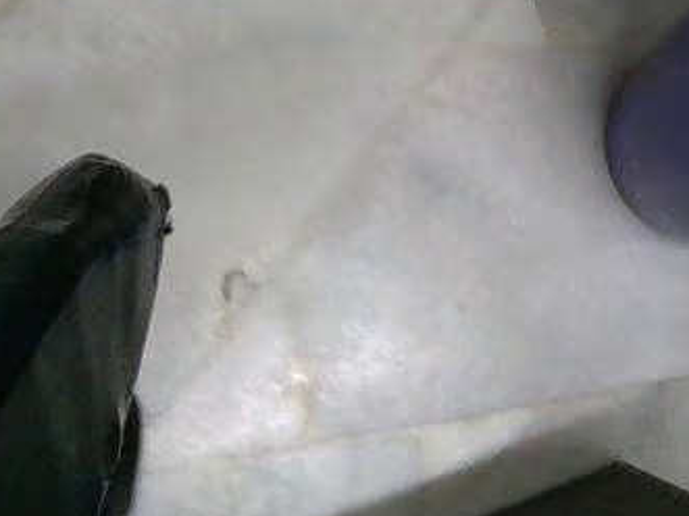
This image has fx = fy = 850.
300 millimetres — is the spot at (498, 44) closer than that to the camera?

No

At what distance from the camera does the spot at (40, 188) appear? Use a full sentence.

Along the camera's viewing axis, the spot at (40, 188) is 90 millimetres out.

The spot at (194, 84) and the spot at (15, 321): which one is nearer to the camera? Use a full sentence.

The nearer to the camera, of the spot at (194, 84) and the spot at (15, 321), is the spot at (15, 321).

